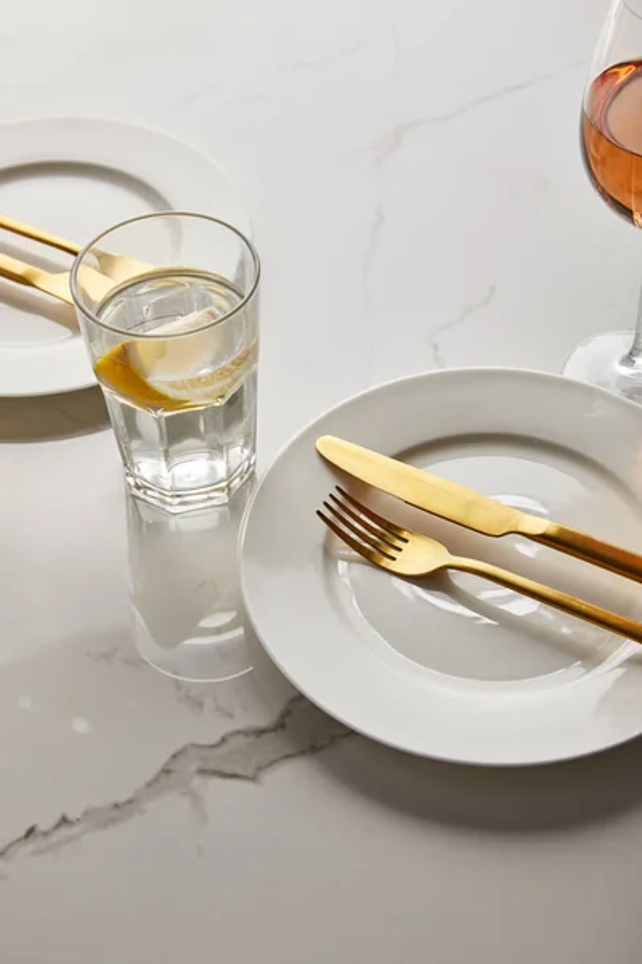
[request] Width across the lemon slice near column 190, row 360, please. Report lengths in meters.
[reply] Close to 0.053 metres.
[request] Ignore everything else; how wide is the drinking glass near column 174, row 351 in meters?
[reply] Somewhere near 0.076 metres.
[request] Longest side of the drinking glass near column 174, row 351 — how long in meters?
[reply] Somewhere around 0.135 metres.
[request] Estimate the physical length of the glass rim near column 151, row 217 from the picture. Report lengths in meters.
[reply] Estimated 0.083 metres.
